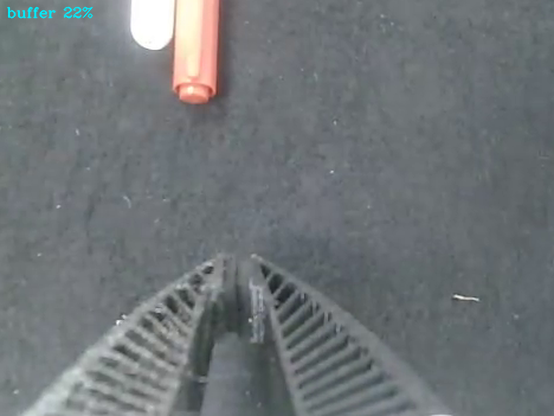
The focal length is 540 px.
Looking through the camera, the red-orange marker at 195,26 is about 147 mm away.
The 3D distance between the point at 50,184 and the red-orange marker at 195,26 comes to 58 mm.
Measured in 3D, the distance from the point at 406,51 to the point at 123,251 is 100 mm.
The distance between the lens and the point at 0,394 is 134 mm.
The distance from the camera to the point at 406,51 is 161 mm.
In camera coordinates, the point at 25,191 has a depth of 142 mm.
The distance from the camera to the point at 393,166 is 155 mm.
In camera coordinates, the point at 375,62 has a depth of 159 mm.
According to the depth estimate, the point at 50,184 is 143 mm from the camera.
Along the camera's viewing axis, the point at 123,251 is 143 mm out.
